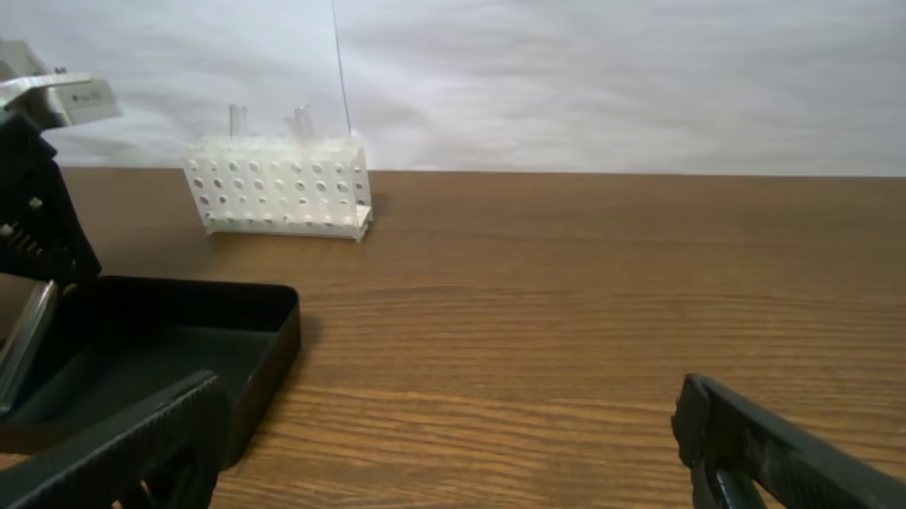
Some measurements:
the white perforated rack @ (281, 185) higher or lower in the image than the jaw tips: higher
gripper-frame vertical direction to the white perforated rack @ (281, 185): down
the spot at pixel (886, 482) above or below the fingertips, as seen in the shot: below
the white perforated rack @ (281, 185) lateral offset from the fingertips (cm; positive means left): +18
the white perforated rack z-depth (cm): 46
